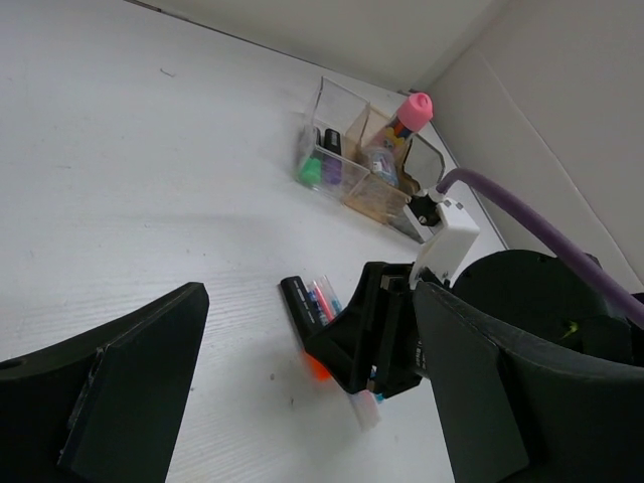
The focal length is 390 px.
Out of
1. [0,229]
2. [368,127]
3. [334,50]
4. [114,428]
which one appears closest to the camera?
[114,428]

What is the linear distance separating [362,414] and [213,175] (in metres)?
0.285

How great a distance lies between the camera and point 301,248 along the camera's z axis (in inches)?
17.29

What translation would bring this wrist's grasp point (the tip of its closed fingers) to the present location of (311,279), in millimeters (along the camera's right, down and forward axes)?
(-8, 18, 273)

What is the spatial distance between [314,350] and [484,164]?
2.172ft

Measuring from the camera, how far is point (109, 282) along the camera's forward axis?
0.300 m

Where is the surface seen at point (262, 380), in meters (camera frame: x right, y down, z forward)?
(-0.053, 0.112, 0.331)

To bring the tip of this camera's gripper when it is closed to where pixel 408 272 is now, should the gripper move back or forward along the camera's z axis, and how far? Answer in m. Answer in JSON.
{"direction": "forward", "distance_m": 0.132}

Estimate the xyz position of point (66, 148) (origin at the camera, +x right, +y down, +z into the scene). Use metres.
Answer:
(-0.223, -0.086, 0.337)

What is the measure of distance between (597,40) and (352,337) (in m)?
0.711

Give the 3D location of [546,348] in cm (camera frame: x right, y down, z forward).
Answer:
(4.8, 2.2, 8.4)

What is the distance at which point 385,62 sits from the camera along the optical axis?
0.788 metres

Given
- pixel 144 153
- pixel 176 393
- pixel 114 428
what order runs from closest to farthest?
pixel 114 428
pixel 176 393
pixel 144 153

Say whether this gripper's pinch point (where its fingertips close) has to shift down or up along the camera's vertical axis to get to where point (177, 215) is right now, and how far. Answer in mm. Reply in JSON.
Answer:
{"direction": "up", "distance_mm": 46}

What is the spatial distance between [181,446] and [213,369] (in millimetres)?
59

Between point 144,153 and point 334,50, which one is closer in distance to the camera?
point 144,153

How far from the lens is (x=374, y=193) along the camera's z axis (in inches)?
19.92

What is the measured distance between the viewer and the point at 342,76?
73.7 cm

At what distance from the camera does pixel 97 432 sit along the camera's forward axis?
0.077 metres

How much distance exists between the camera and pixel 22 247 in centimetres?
27.9

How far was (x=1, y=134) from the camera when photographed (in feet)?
1.022

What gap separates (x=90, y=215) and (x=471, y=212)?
637 mm

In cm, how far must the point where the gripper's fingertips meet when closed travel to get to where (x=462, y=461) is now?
7.4

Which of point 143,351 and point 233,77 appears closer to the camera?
point 143,351

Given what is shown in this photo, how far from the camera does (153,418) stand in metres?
0.103

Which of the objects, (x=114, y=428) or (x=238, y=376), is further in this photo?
(x=238, y=376)

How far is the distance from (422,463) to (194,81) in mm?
497
